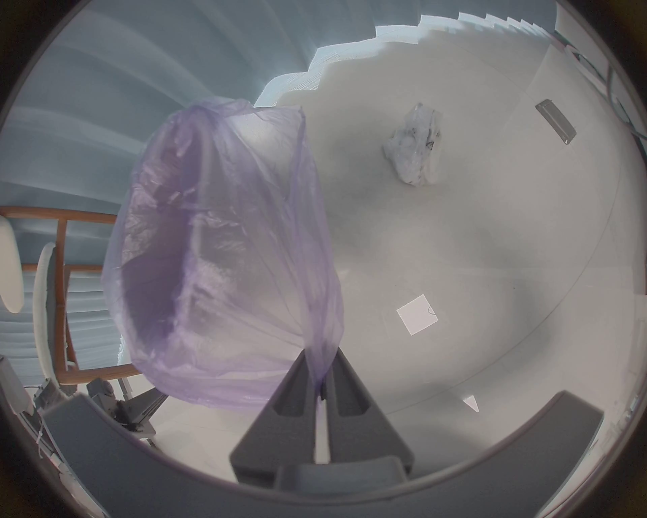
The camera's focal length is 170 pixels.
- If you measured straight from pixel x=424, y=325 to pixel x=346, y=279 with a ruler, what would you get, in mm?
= 147
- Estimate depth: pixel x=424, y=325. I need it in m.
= 0.242
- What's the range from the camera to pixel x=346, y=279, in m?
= 0.289
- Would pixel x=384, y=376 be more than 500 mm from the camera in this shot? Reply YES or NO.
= NO.
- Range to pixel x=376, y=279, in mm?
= 273
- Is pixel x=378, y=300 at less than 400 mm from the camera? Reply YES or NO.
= YES.
